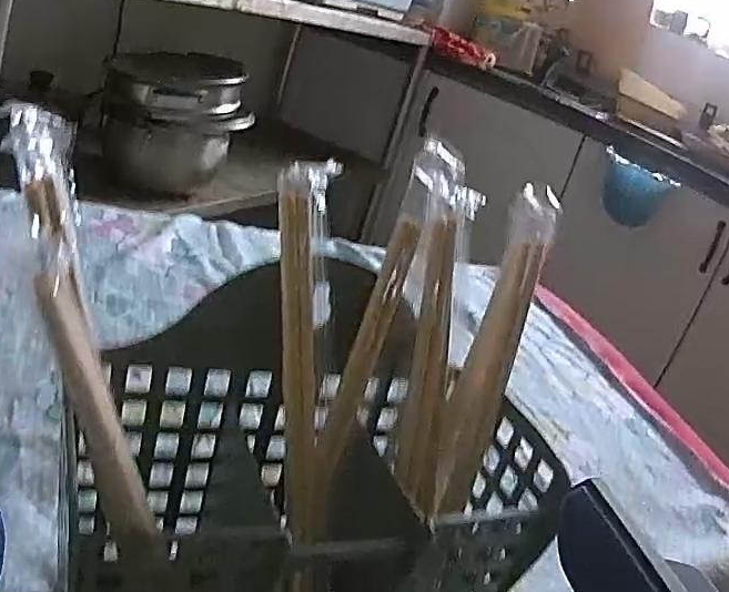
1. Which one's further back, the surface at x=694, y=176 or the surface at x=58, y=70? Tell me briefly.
The surface at x=694, y=176, I'd say.
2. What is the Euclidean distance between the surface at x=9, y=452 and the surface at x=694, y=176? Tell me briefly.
1452 millimeters
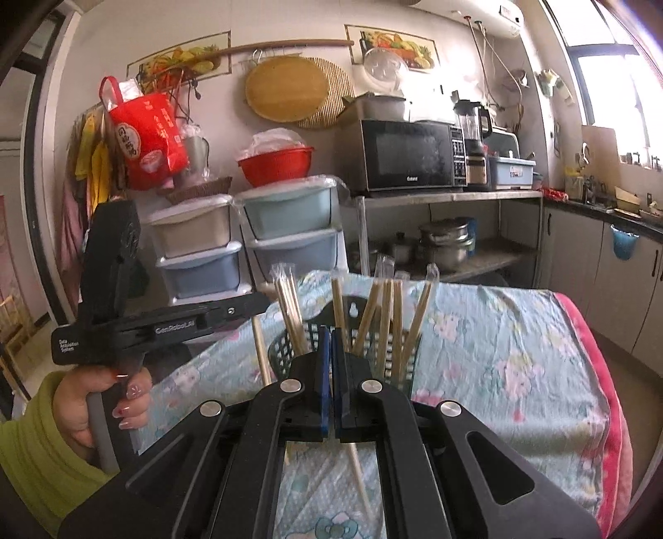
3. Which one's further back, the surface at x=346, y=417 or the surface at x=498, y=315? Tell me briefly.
The surface at x=498, y=315, I'd say.
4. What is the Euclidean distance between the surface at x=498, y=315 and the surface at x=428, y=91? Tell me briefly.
1262 millimeters
